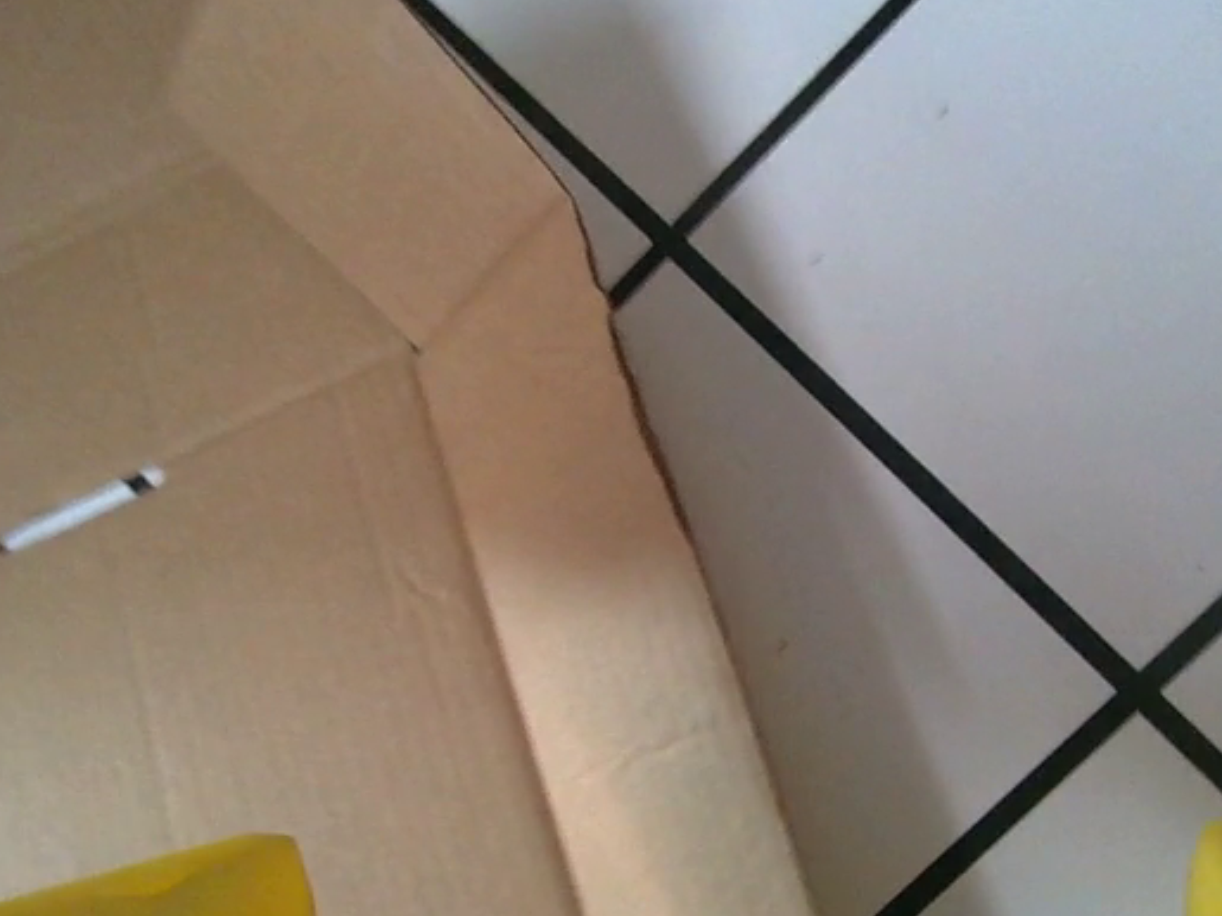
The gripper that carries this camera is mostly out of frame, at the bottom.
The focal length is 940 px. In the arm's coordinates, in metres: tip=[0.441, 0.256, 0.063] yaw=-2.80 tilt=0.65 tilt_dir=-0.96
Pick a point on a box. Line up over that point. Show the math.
Box: pixel (397, 627)
Spot straight below the gripper: (802, 812)
Error right in the picture ≈ -0.068 m
Error up in the picture ≈ 0.029 m
Picture right, in the arm's axes = (cos(yaw), sin(yaw)) = (cos(-2.80), sin(-2.80)) = (-0.942, -0.335)
Picture up, in the arm's axes = (-sin(yaw), cos(yaw)) = (0.335, -0.942)
Move = error right × picture right + error up × picture up = -0.068 × (-0.942, -0.335) + 0.029 × (0.335, -0.942) = (0.074, -0.005) m
Goal = tip + move = (0.441, 0.256) + (0.074, -0.005) = (0.515, 0.251) m
Distance to move = √(0.074² + (-0.005)²) = 0.074 m
Already lined up (within 0.02 m)? 0.074 ≥ 0.02, so no
